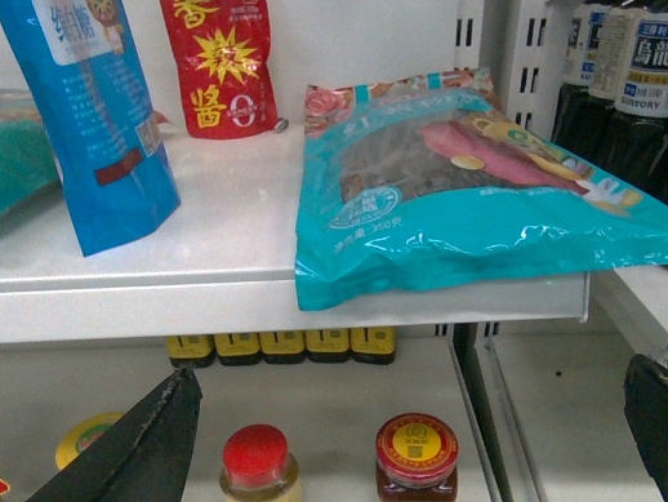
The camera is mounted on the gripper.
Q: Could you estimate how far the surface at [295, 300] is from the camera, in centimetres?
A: 28.7 centimetres
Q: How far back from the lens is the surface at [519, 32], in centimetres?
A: 55.1 centimetres
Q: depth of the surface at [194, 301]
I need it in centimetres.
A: 29.2 centimetres
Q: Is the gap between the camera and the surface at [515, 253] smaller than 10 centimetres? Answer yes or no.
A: no
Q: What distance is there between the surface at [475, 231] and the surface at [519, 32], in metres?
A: 0.389 metres
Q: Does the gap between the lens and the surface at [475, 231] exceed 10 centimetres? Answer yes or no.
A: yes
